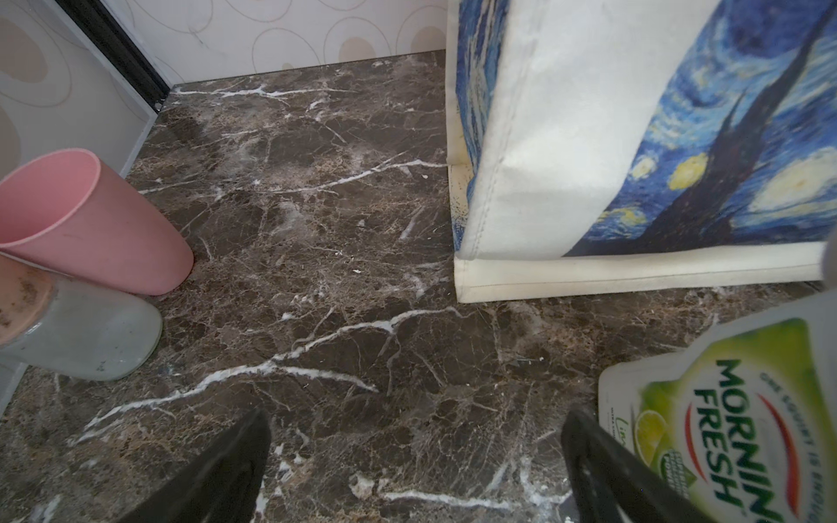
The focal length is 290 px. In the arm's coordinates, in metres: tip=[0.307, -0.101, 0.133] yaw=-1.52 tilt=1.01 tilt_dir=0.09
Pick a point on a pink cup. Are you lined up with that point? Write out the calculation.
Pink cup: pixel (79, 224)
Where the gripper would land if it went straight down: (428, 437)
Error right in the image: about -0.218 m
Error up in the image: about 0.111 m
Image right, in the arm's axes = (cos(yaw), sin(yaw)) = (cos(-1.52), sin(-1.52)) = (0.051, -0.999)
Image up, in the arm's axes = (-sin(yaw), cos(yaw)) = (0.999, 0.051)
Move = error right * image right + error up * image up = -0.218 * (0.051, -0.999) + 0.111 * (0.999, 0.051) = (0.100, 0.223) m
Target = tip + move = (0.307, -0.101) + (0.100, 0.223) = (0.407, 0.122) m
Distance to move = sqrt(0.100^2 + 0.223^2) = 0.244 m
Lined up (within 0.02 m)? 0.244 >= 0.02, so no
